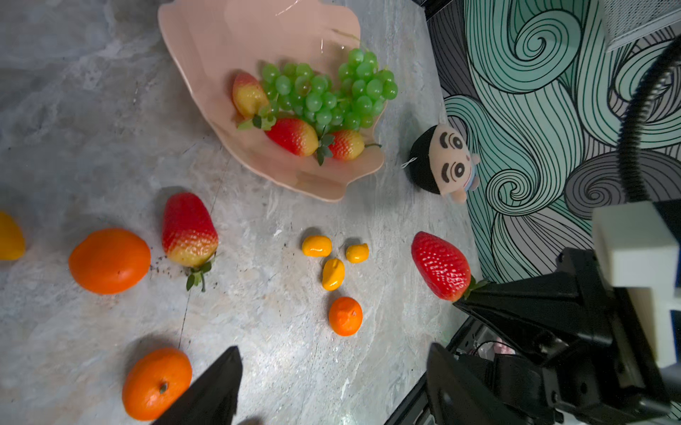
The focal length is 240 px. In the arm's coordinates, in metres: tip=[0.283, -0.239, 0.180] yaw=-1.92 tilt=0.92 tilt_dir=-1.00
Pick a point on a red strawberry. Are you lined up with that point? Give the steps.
Red strawberry: pixel (441, 261)
Where the gripper would land, going straight down: (222, 307)
Error right in the image ~ 0.111 m
Error up in the image ~ 0.037 m
Image right, in the arm's axes = (cos(yaw), sin(yaw)) = (cos(-1.92), sin(-1.92)) = (-0.342, -0.940)
Image up, in the arm's axes = (-sin(yaw), cos(yaw)) = (0.940, -0.342)
Move = error right * image right + error up * image up = 0.111 * (-0.342, -0.940) + 0.037 * (0.940, -0.342) = (-0.003, -0.117) m
Target = tip + move = (0.283, -0.239) + (-0.003, -0.117) = (0.280, -0.356) m
Length of the move = sqrt((-0.003)**2 + (-0.117)**2) = 0.117 m
Lined up (within 0.02 m)? 0.117 >= 0.02, so no
